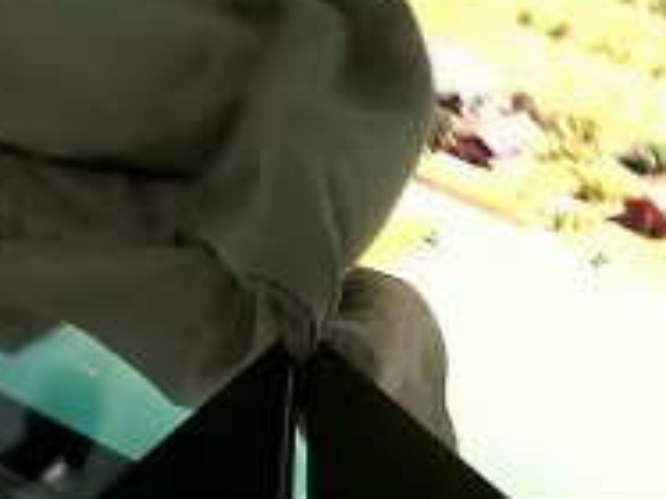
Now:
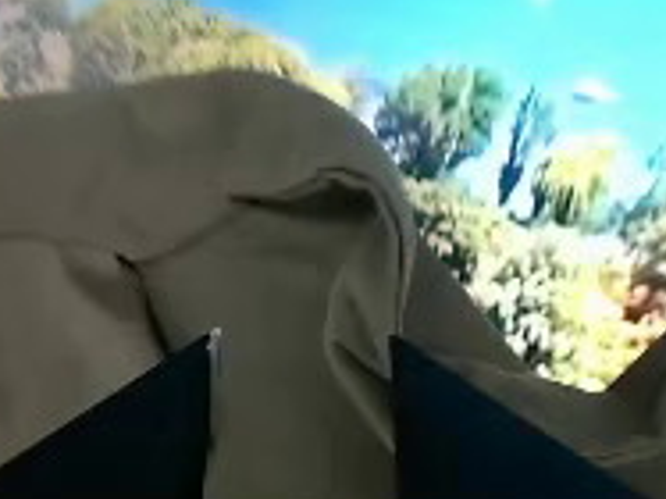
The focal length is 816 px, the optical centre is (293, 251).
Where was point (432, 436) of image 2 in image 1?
on the gripper
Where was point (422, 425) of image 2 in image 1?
on the gripper
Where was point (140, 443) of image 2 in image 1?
on the gripper
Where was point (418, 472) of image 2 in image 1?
on the gripper
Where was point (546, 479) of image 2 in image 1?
on the gripper
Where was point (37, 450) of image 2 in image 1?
on the gripper
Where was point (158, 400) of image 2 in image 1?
on the gripper
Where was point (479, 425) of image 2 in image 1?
on the gripper
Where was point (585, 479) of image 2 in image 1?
on the gripper
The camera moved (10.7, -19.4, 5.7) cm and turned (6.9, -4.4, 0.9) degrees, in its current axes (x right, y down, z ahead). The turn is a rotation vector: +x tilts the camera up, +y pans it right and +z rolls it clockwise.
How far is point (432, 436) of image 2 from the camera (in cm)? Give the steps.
Match in image 1: it moves with the camera, so can't triangulate
Depth by eye ~ 15.4 cm
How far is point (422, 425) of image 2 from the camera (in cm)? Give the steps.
Match in image 1: it moves with the camera, so can't triangulate
Depth by eye ~ 16.1 cm
